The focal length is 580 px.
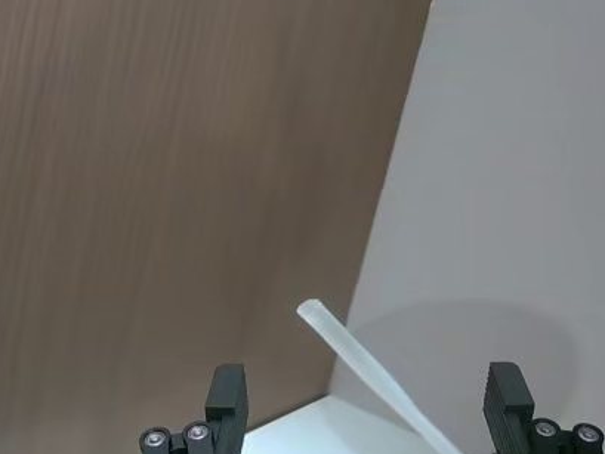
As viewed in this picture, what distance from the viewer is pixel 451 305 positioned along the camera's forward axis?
822mm

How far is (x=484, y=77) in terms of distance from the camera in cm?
77.7

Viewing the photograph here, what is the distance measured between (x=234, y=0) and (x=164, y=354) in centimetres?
33.7

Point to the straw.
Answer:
[385, 385]

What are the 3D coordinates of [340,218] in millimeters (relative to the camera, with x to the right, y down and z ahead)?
(54, -11, 805)

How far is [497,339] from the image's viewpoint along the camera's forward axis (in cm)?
79.0

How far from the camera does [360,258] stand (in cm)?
89.8

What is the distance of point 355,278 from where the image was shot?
90.4cm

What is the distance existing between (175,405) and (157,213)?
223mm

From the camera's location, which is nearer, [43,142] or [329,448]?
[43,142]

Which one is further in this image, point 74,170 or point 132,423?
point 132,423

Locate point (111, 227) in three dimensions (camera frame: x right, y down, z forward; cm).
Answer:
(-15.4, 0.1, 48.4)

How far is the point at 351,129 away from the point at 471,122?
171 millimetres

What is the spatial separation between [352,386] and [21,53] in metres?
0.710

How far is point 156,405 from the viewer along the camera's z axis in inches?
23.33

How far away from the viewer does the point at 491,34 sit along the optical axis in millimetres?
769

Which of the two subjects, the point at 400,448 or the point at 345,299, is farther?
the point at 345,299

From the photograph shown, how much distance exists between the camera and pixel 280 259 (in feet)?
2.321
